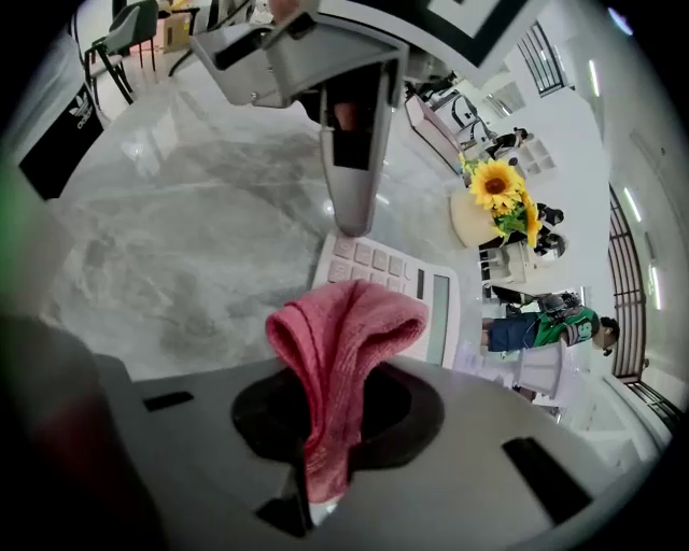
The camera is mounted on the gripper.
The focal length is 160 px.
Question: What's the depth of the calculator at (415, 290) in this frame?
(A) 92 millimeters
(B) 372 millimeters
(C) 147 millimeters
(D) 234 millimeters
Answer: C

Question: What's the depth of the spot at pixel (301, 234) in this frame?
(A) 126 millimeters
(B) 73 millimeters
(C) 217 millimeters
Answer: A

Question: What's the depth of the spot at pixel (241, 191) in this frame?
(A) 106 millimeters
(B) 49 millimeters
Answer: A

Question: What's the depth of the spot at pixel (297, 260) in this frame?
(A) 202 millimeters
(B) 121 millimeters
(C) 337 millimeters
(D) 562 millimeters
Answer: B

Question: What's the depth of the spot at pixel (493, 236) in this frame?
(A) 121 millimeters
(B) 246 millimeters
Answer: B

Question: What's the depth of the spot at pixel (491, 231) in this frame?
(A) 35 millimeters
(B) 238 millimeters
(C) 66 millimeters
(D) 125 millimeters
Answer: B

